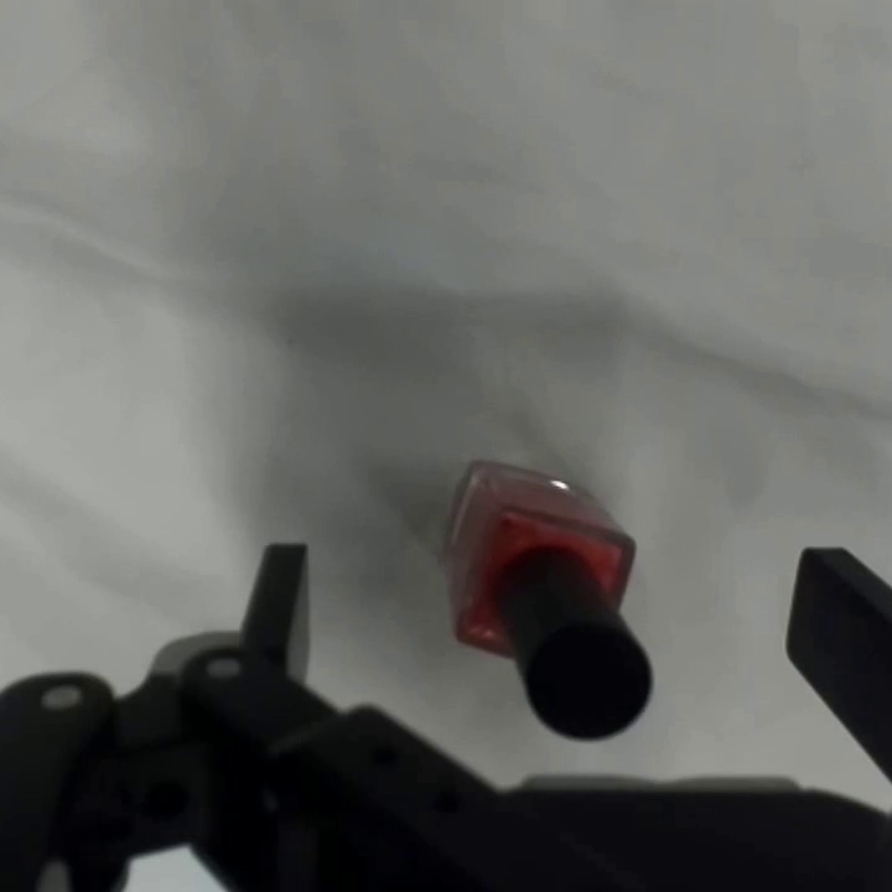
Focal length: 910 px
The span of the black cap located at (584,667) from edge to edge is 1.6 centimeters.
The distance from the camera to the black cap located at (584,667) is 12.5 centimeters.
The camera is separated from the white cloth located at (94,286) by 19.2 centimeters.
